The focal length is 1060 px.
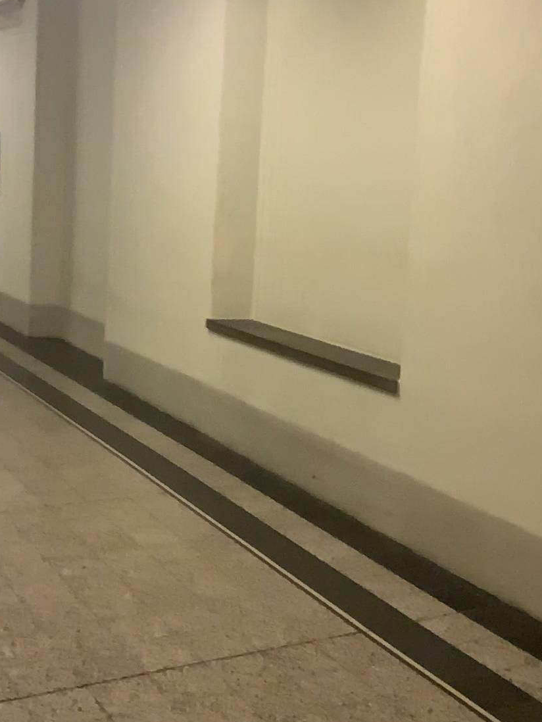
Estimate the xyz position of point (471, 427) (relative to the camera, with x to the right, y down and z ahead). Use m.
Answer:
(0.80, 0.26, 4.29)

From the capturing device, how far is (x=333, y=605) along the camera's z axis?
155 inches

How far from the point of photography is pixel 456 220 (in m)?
4.30

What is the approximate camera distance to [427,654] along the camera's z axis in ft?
11.8

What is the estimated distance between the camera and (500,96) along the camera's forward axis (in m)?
4.01

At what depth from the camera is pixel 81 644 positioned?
3.47m

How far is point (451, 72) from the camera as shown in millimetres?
4247

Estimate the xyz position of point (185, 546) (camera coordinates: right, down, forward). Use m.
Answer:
(-0.36, 0.76, 4.42)

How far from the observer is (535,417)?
13.0 ft

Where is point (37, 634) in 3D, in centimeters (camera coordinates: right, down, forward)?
(-77, 89, 351)

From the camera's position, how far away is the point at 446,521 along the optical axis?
14.7ft

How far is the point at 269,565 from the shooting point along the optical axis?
427 centimetres
